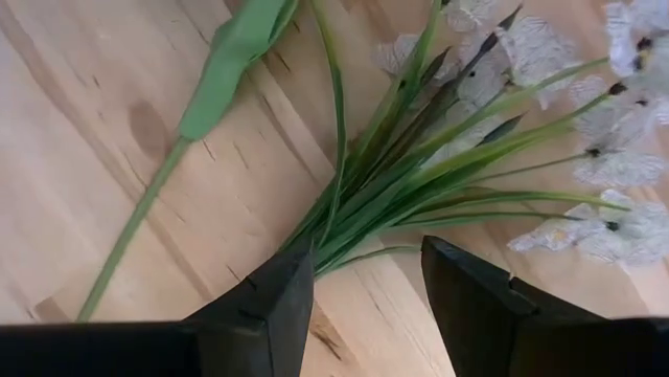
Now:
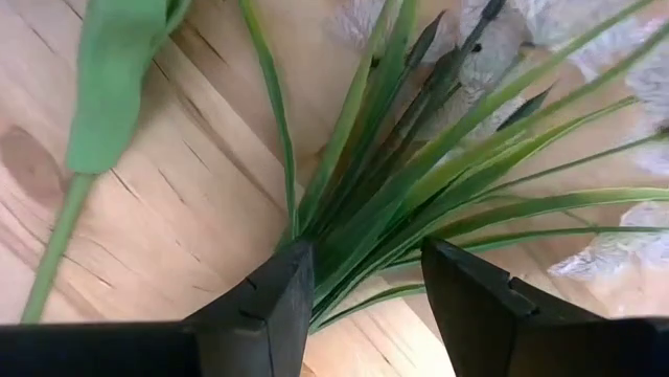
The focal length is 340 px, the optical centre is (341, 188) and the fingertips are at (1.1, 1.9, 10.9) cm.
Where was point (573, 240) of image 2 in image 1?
[523, 222]
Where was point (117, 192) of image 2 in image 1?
[202, 155]
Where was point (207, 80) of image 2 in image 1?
[279, 87]
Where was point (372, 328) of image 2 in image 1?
[368, 278]
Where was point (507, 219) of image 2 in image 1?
[476, 201]
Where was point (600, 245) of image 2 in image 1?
[546, 228]
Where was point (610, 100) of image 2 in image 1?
[558, 127]
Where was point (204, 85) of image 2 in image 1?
[276, 90]
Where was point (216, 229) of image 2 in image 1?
[267, 190]
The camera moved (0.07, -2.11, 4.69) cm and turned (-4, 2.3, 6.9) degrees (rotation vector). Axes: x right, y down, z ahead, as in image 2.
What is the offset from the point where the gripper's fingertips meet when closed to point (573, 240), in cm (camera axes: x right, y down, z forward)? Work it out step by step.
Match in image 1: (523, 222)
Lens distortion: small
Without the rotation = (523, 222) rotated by (4, -2.3, -6.9) degrees = (507, 177)
Shift in x = 507 - 573 = -66 px
Pixels from centre = 507 - 341 = 166 px
Depth = (focal length * move right - pixels from centre * move ahead) / shift = (340 * 0.07 - 166 * 4.69) / (-66) = (23.8 - 778.54) / (-66) = -754.74 / (-66) = 11.4 cm
Right of the camera = (x - centre x) * depth / focal length = (573 - 341) * 11.4 / 340 = 7.8 cm
Down from the camera = (y - centre y) * depth / focal length = (240 - 188) * 11.4 / 340 = 1.7 cm
From the fingertips = (right, down, depth) - fingertips = (7.8, 1.7, 11.4) - (1.1, 1.9, 10.9) = (6.7, -0.2, 0.5) cm
Between the fingers? no
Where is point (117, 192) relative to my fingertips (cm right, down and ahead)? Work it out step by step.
Match in image 1: (202, 155)
Lens distortion: small
Without the rotation = (202, 155) rotated by (4, -2.3, -6.9) degrees = (180, 148)
Shift in x = 180 - 117 = 63 px
Pixels from centre = 180 - 341 = -161 px
Depth = (focal length * move right - pixels from centre * move ahead) / shift = (340 * 0.07 - (-161) * 4.69) / 63 = (23.8 - (-755.09)) / 63 = 778.89 / 63 = 12.4 cm
Right of the camera = (x - centre x) * depth / focal length = (117 - 341) * 12.4 / 340 = -8.2 cm
Down from the camera = (y - centre y) * depth / focal length = (192 - 188) * 12.4 / 340 = 0.1 cm
From the fingertips = (right, down, depth) - fingertips = (-8.2, 0.1, 12.4) - (1.1, 1.9, 10.9) = (-9.3, -1.8, 1.5) cm
Between the fingers? no
